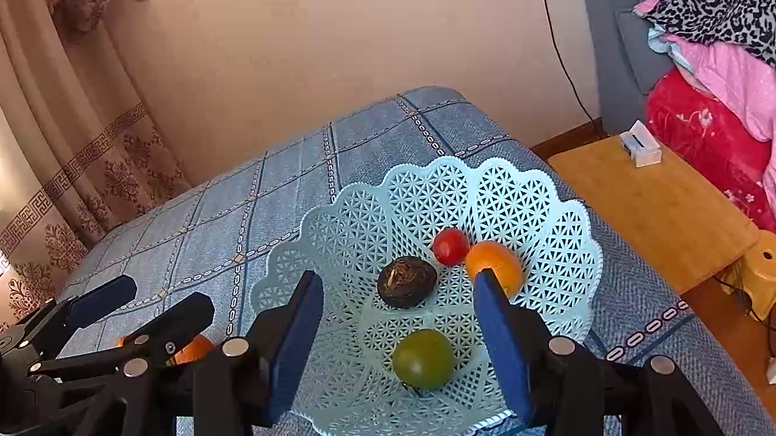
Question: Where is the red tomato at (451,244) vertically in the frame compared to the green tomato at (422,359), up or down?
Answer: up

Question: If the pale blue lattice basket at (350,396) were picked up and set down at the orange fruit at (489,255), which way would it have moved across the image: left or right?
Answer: right

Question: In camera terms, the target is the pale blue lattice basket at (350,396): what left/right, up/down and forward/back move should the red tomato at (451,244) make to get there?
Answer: left by 6.5 cm, down by 7.9 cm, back by 7.3 cm

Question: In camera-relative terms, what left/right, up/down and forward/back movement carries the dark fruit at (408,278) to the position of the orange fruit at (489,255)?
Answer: right by 4.9 cm, up by 1.9 cm, back by 1.9 cm

